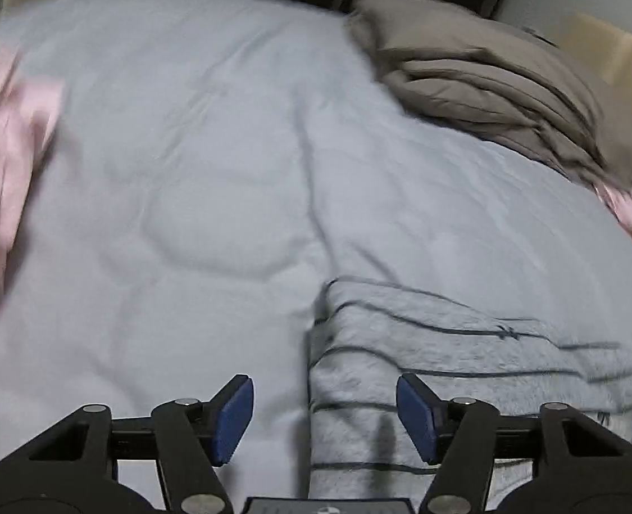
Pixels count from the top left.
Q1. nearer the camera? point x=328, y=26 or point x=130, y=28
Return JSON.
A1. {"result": "point x=130, y=28"}

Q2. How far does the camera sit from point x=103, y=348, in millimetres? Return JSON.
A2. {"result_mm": 206}

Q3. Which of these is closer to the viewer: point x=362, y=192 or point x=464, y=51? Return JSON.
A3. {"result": "point x=362, y=192"}

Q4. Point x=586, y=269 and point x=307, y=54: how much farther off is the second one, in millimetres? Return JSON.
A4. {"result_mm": 260}

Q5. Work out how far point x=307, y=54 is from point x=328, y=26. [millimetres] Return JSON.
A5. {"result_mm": 438}

